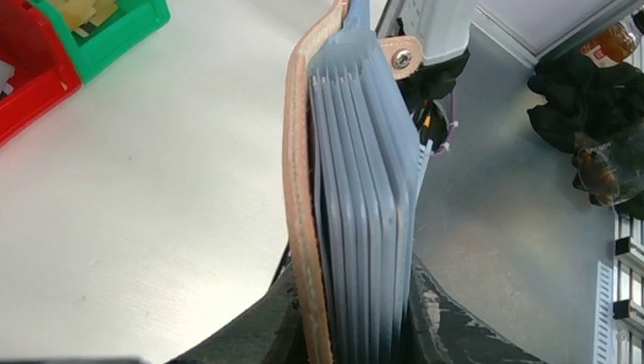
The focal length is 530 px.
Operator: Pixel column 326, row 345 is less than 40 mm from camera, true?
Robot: no
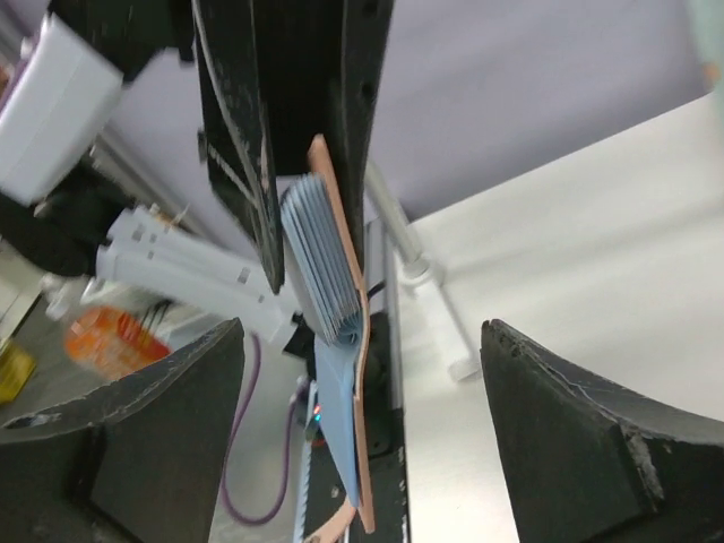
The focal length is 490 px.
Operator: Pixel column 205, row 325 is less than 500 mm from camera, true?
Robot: no
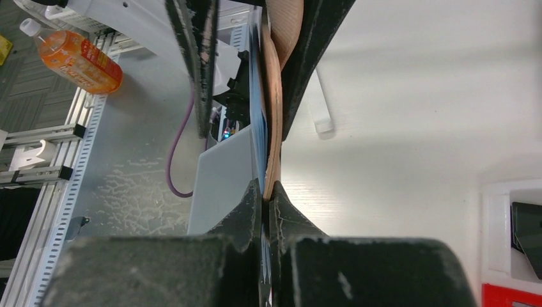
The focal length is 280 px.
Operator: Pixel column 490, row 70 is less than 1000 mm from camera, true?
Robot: yes
